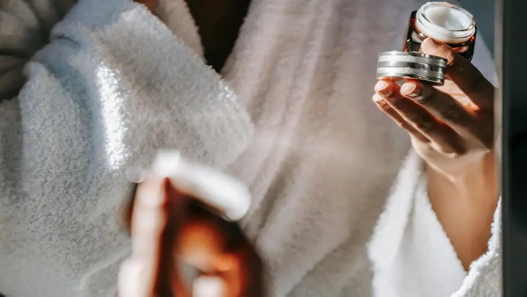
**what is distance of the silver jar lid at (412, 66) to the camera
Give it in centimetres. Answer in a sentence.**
It's 49.6 centimeters away.

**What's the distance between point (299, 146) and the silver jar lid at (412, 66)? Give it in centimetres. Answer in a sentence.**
It's about 16.4 centimeters.

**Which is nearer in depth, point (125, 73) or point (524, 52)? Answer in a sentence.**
Point (524, 52) is in front.

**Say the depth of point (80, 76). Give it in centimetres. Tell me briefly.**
About 58.4 centimeters.

